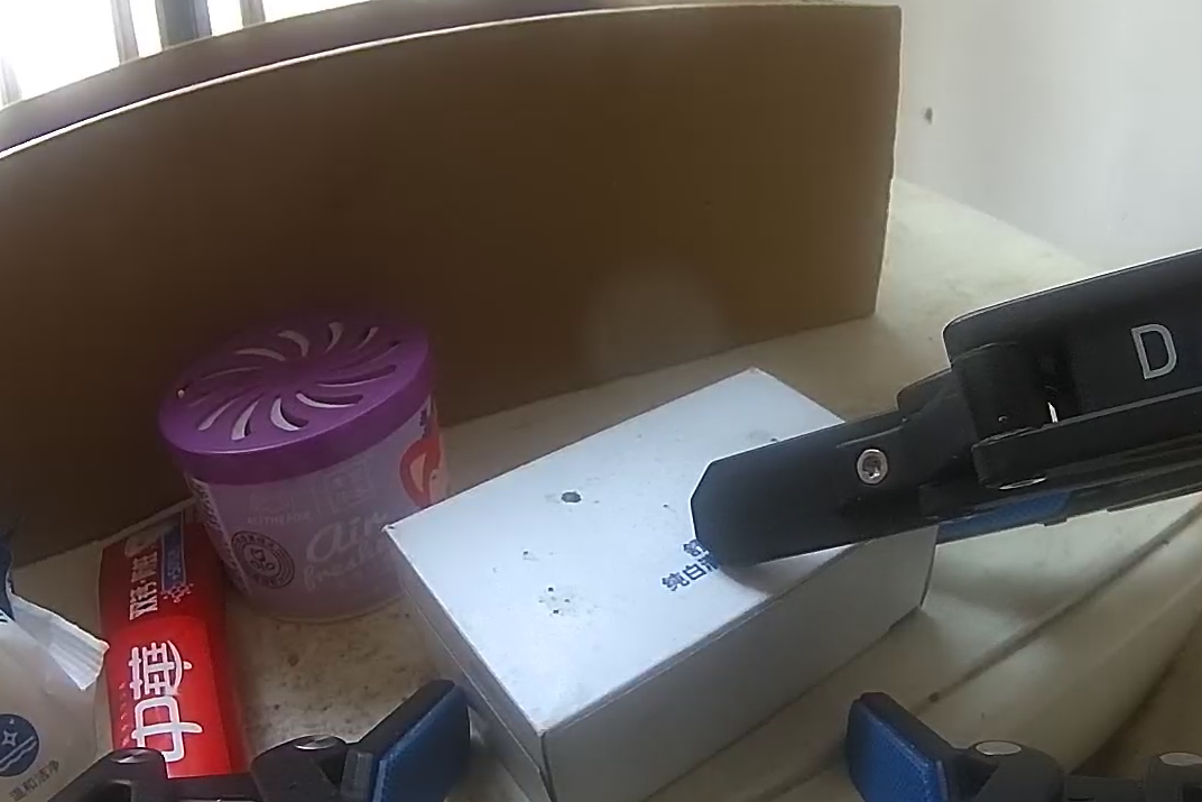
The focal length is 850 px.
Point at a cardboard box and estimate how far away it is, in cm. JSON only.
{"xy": [611, 658], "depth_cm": 11.9}
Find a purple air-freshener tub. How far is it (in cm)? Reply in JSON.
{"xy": [306, 435], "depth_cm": 14.6}
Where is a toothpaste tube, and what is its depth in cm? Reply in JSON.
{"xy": [168, 679], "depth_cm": 14.0}
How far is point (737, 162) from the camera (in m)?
0.222
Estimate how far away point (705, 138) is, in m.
0.213
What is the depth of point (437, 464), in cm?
17.9
